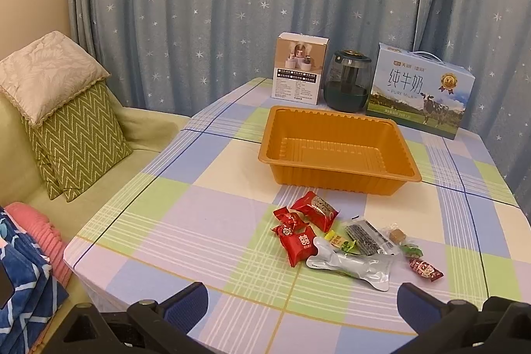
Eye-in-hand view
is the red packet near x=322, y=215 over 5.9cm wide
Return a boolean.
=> false
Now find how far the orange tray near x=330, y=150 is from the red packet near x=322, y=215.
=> 22.5cm
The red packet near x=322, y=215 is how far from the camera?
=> 42.1cm
